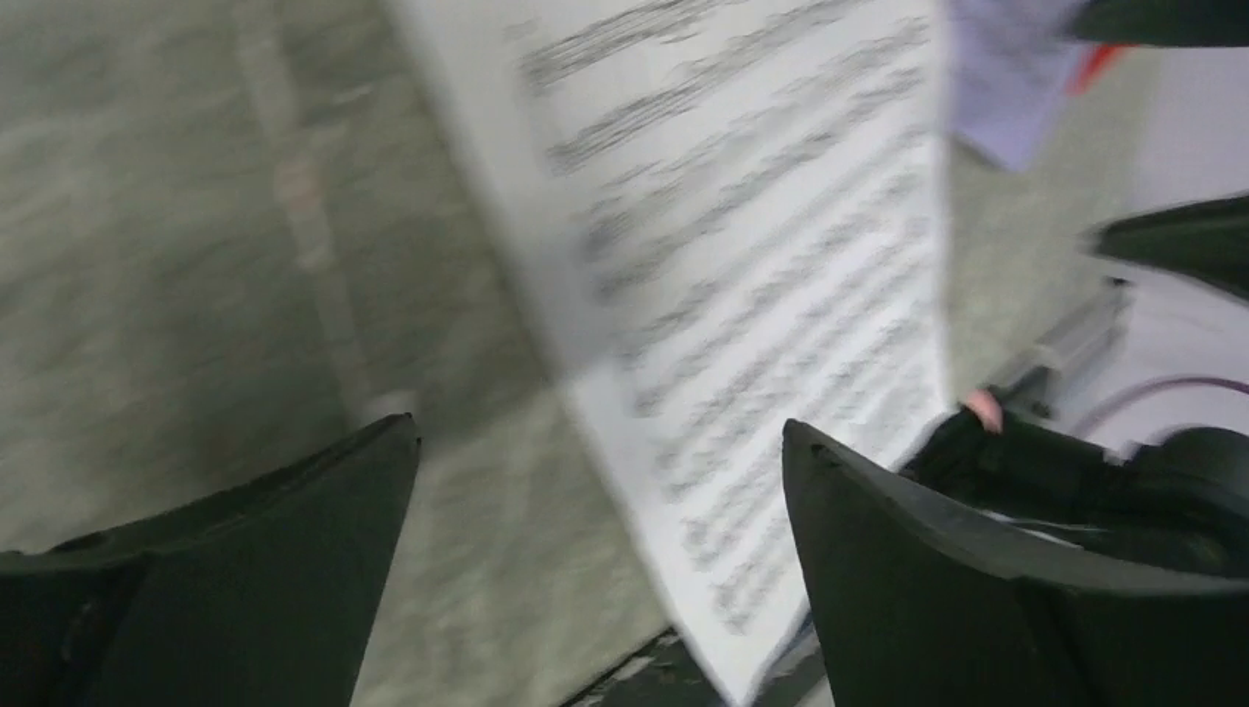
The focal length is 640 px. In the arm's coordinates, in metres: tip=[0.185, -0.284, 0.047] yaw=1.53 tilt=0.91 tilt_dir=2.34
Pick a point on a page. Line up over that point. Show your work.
Page: at (695, 139)
Spot straight below the gripper: (516, 393)
Gap right in the picture: about 0.062 m
Gap up in the picture: about 0.070 m
Picture right, in the arm's axes = (cos(yaw), sin(yaw)) = (cos(1.53), sin(1.53)) = (0.041, 0.999)
Picture up, in the arm's axes = (-sin(yaw), cos(yaw)) = (-0.999, 0.041)
Move = gap right * picture right + gap up * picture up = 0.062 * (0.041, 0.999) + 0.070 * (-0.999, 0.041) = (-0.067, 0.065) m
New position = tip + move = (0.185, -0.284) + (-0.067, 0.065) = (0.118, -0.219) m
Distance to move = sqrt((-0.067)^2 + 0.065^2) = 0.093 m
Lined up to begin with (within 0.02 m)? 0.093 >= 0.02, so no
